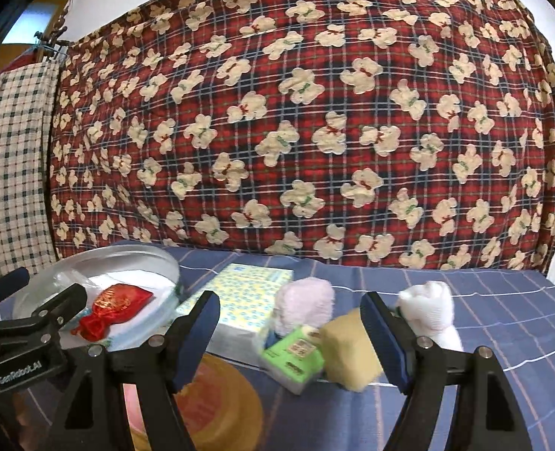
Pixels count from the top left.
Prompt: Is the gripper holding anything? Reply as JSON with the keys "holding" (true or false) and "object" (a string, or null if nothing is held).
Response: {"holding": false, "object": null}

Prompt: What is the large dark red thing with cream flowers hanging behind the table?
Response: A floral patterned cloth

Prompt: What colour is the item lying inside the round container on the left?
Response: Red

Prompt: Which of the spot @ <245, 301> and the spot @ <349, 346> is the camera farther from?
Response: the spot @ <245, 301>

